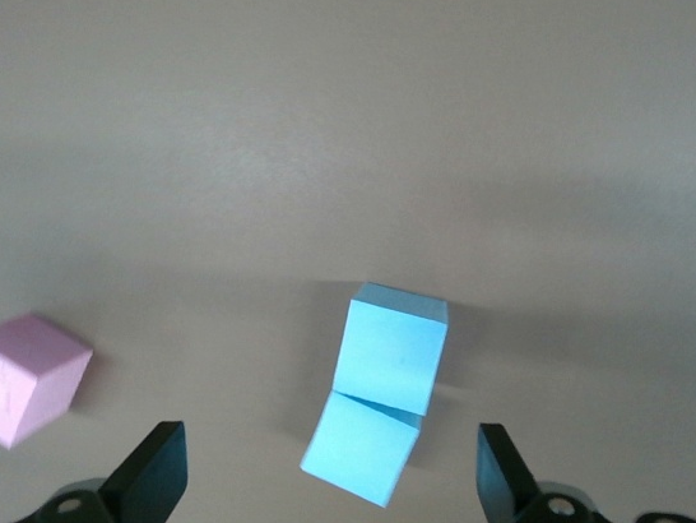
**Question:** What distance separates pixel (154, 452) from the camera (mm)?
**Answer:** 130 millimeters

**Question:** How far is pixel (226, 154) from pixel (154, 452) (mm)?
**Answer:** 262 millimeters

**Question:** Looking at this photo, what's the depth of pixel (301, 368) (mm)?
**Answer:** 375 millimeters

